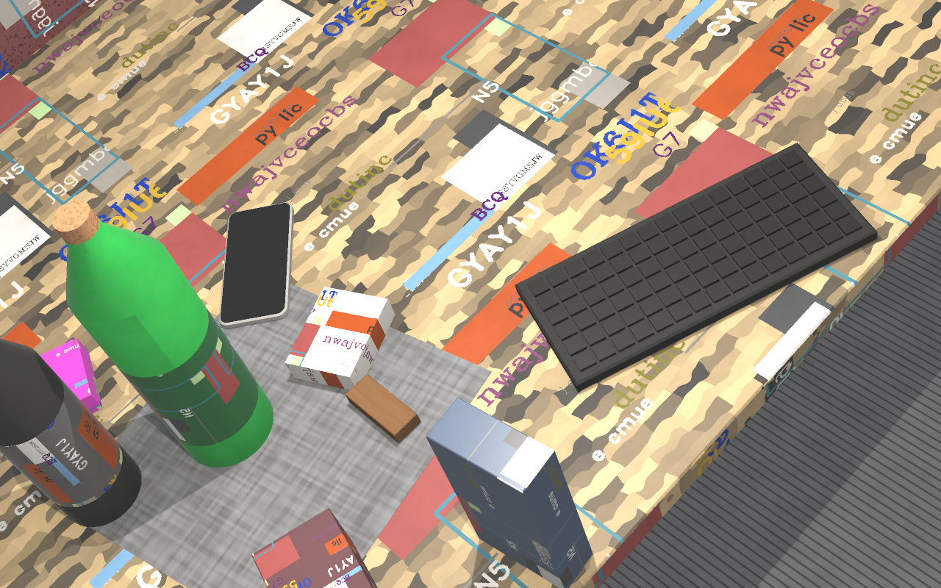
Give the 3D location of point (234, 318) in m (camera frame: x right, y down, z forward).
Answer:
(-0.230, 0.024, 1.276)

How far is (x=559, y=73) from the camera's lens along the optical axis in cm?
138.2

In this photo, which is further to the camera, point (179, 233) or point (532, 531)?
point (179, 233)

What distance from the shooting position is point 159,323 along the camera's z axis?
102.5cm

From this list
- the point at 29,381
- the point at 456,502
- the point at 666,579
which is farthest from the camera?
the point at 666,579

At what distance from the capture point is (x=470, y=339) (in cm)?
120.6

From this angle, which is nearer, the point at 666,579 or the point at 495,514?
the point at 495,514

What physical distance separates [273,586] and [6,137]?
2.499 feet

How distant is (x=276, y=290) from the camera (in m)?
1.285

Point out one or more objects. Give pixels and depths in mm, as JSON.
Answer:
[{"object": "keyboard", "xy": [692, 264], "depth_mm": 1175}]

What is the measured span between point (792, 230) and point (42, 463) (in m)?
0.681

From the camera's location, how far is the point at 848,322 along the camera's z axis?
194.0cm

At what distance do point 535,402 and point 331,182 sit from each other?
365 millimetres

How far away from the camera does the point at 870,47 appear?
4.269 ft

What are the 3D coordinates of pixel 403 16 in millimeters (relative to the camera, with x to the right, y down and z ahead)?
(-77, -318, 1495)

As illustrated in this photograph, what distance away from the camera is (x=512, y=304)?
3.997 feet

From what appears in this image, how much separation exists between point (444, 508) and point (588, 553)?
13.6 cm

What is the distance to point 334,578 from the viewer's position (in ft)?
3.345
